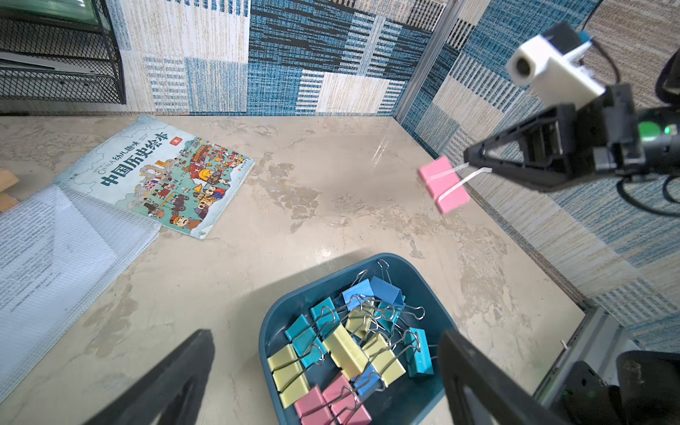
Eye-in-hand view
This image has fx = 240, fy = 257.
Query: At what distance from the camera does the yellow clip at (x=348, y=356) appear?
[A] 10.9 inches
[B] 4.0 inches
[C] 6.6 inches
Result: A
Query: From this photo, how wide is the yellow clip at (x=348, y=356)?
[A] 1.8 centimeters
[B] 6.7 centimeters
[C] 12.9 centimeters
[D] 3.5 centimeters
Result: D
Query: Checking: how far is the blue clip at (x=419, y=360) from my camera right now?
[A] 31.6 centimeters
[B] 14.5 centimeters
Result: A
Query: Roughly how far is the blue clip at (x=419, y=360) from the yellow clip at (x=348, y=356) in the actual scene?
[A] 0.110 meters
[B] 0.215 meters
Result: A
